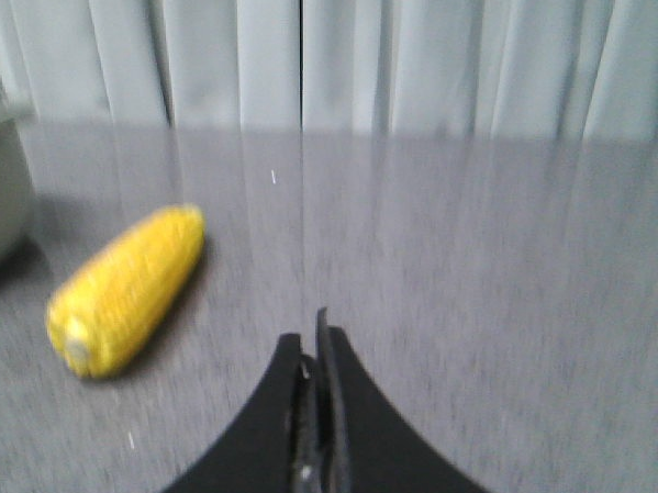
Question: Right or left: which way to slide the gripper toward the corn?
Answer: left

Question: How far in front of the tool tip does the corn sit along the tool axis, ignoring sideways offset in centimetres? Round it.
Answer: 16cm

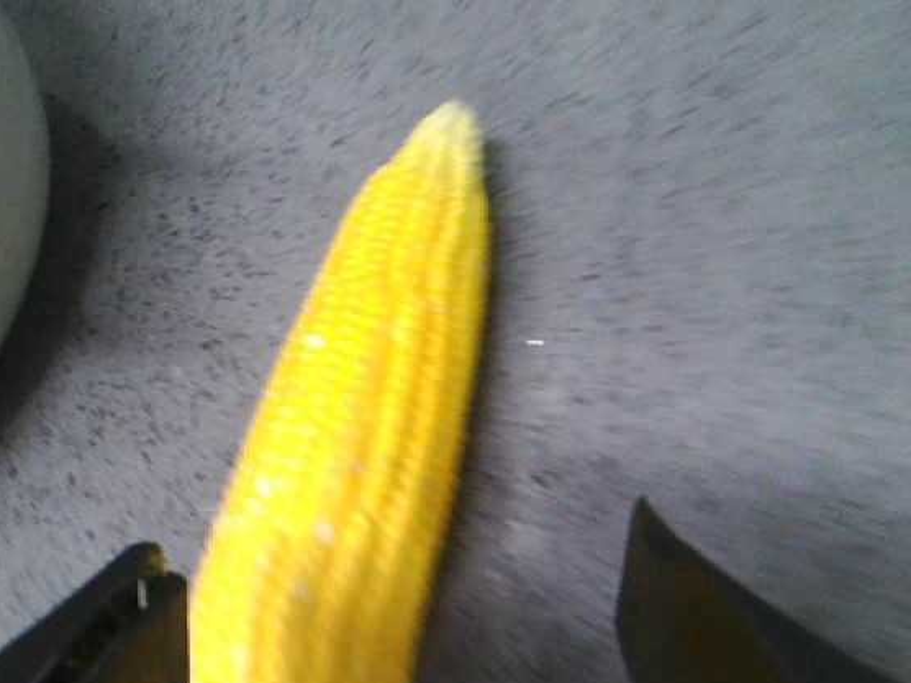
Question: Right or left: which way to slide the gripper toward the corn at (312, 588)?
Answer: left

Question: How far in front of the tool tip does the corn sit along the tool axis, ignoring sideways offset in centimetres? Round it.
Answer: 4cm

